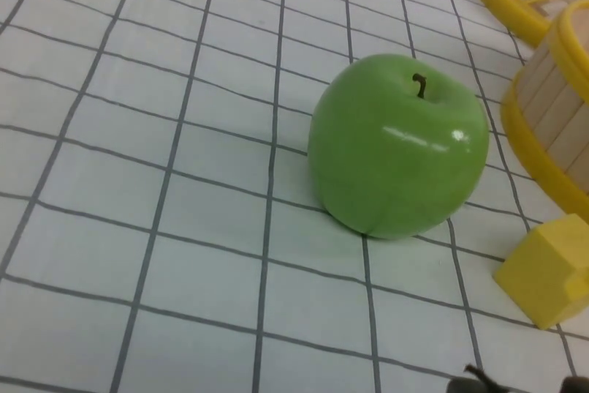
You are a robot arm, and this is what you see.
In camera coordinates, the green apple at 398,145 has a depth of 26.4 cm.
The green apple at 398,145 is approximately 7.7 cm in width.
